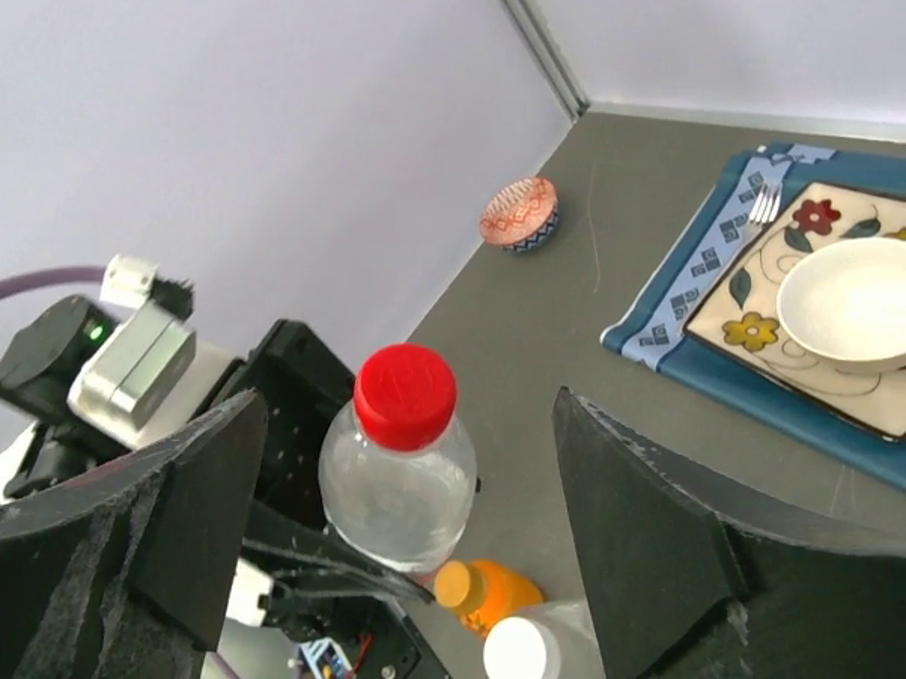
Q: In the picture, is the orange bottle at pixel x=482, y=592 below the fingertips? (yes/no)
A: Yes.
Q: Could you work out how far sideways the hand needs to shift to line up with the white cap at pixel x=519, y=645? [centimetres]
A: 5.7 right
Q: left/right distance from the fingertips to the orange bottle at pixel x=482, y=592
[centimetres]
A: 5.3 right
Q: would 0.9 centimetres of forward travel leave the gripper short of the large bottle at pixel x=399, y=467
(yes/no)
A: Yes.
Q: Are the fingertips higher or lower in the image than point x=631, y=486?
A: Higher.
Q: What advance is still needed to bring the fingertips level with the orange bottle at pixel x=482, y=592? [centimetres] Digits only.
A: 6.4
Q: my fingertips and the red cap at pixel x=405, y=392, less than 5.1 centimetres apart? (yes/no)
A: Yes.
